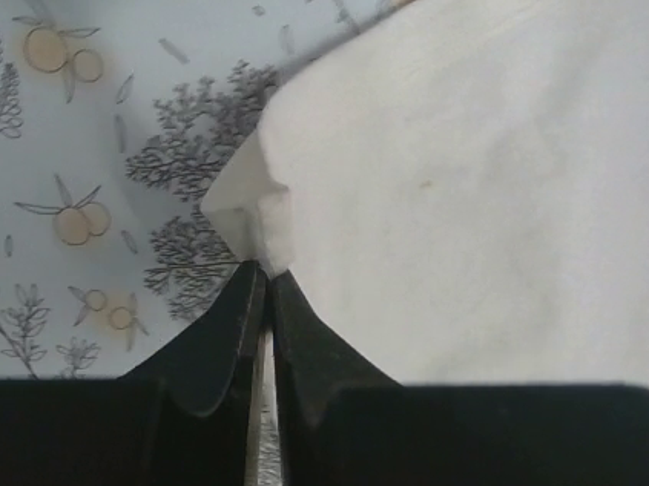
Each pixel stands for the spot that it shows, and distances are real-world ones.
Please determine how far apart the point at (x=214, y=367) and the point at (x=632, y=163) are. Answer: 180 mm
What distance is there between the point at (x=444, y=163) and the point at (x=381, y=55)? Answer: 39 mm
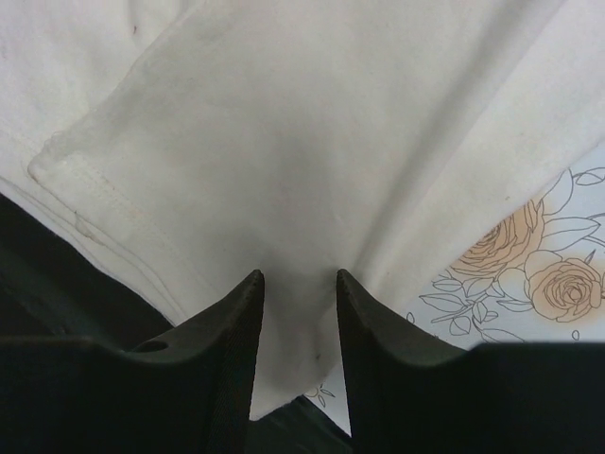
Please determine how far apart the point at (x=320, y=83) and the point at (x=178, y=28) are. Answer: 56 mm
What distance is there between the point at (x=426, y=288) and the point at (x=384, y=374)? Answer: 98 mm
